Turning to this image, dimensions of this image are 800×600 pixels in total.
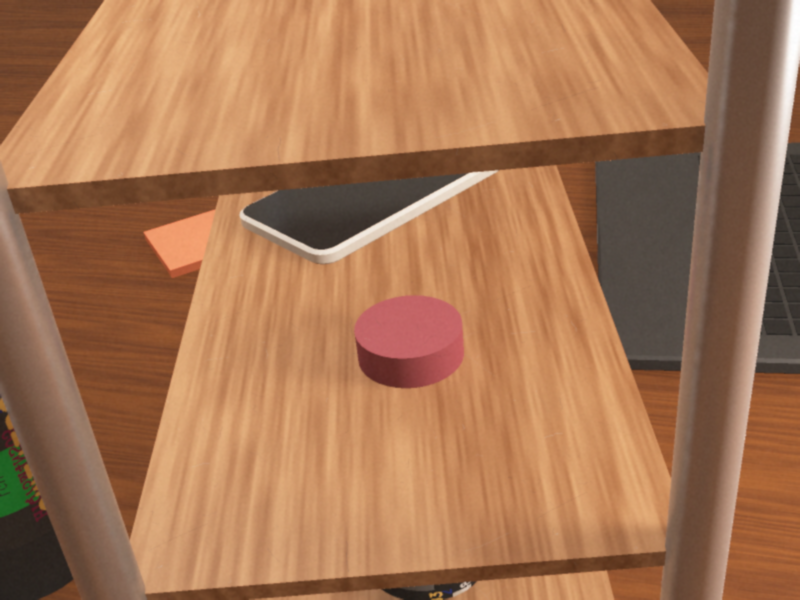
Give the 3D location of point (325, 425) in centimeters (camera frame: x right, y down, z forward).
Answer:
(-2.9, 4.9, 38.8)

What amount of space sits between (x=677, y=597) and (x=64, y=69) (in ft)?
0.85

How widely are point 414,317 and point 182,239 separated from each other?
17.96 inches

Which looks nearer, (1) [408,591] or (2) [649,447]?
(2) [649,447]

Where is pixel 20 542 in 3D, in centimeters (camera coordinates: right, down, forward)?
(-19.4, 12.4, 50.7)

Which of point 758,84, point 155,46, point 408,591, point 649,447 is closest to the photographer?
point 758,84

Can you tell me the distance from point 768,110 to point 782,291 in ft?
1.62

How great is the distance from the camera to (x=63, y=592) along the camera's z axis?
0.53 meters

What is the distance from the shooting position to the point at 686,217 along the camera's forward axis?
78.0cm

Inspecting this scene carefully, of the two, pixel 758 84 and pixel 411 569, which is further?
pixel 411 569

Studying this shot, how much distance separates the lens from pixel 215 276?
488 mm

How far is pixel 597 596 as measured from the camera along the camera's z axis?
0.49 metres

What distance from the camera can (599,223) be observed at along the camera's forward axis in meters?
0.78

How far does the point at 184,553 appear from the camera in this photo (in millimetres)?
339

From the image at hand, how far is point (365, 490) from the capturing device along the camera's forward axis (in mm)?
357

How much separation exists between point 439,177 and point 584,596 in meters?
0.23

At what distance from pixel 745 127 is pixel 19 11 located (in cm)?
143.6

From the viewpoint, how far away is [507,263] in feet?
1.56

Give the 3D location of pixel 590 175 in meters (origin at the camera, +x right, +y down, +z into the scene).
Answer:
(0.168, -0.110, 0.878)

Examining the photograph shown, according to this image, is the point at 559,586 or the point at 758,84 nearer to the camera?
the point at 758,84

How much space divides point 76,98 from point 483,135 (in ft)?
0.41

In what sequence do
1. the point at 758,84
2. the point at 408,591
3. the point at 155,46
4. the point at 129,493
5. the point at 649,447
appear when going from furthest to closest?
the point at 129,493
the point at 408,591
the point at 649,447
the point at 155,46
the point at 758,84

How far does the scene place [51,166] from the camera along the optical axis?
9.92 inches
